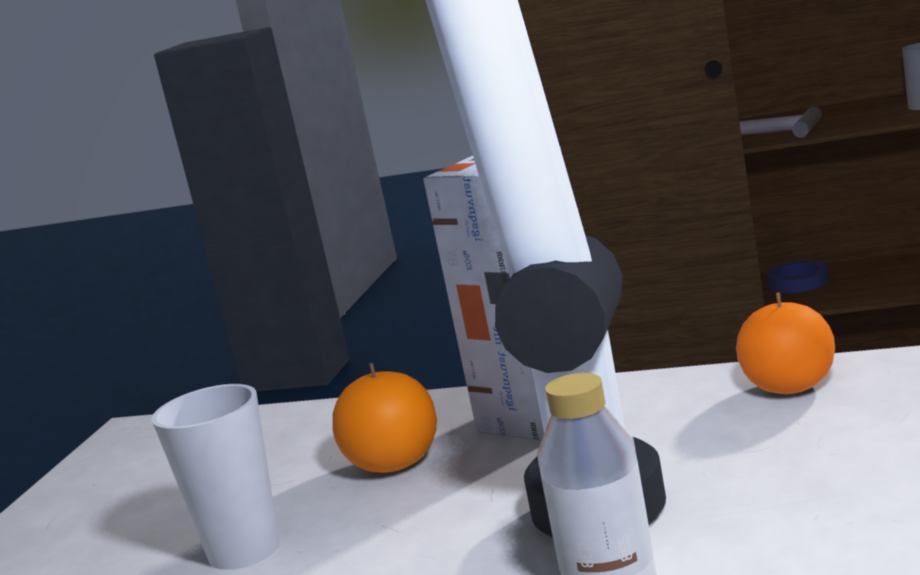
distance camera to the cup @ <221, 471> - 0.792 metres
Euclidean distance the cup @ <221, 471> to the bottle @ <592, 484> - 0.248 metres
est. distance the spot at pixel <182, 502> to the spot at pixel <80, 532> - 0.073 metres
